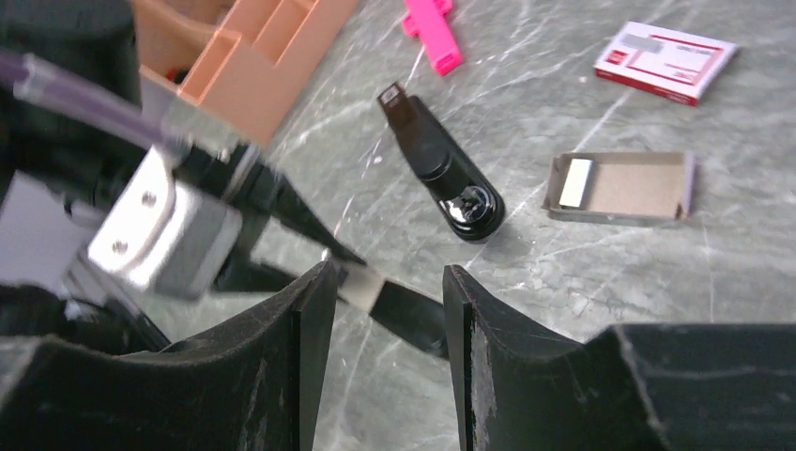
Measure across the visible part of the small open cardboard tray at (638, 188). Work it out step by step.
Actual span ≈ 4.5 cm
Edges: (620, 152), (621, 223)
Span in pixels = √((621 - 620)² + (223 - 152)²) = 71 px
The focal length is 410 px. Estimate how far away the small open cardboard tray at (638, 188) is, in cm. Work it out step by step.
Distance = focal length × actual span / span in pixels = 410 × 4.5 / 71 = 26.0 cm
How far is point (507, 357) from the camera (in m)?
0.063
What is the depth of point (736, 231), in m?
0.210
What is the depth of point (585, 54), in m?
0.295
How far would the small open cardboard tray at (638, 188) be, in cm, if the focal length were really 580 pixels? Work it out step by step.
Distance = focal length × actual span / span in pixels = 580 × 4.5 / 71 = 36.8 cm
